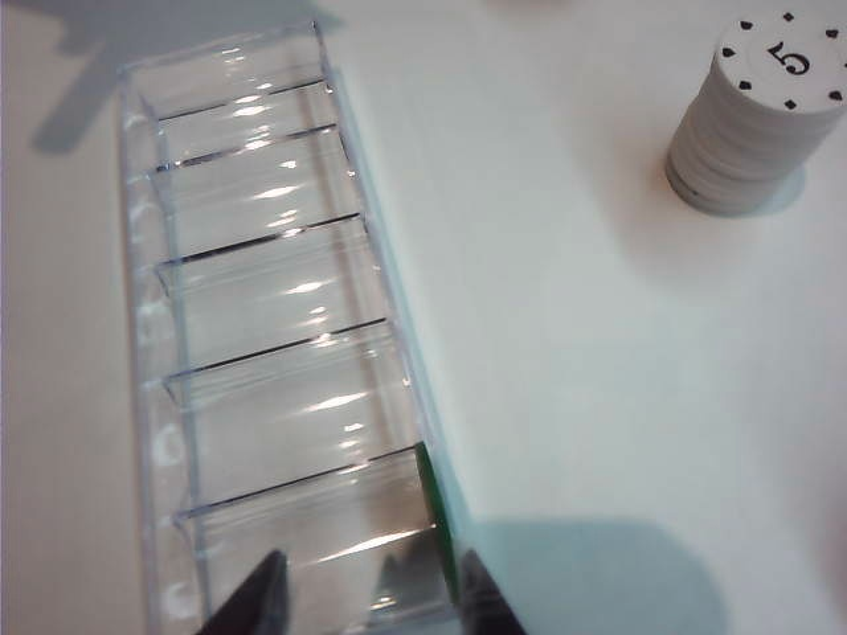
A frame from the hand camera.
(1) Looking at this photo, what's the depth of the chip near (437, 520)? Round it. Say it as you would aloud.
Solution: Fifteen centimetres
(2) Would the gripper still be short of the box near (253, 273) after advancing 30 centimetres in the direction it points?
Solution: No
(3) Left of the end effector or right of it, where's the box near (253, 273)?
Solution: Left
(4) am I lined up on the chip near (437, 520) to within 2 centimetres
Solution: No
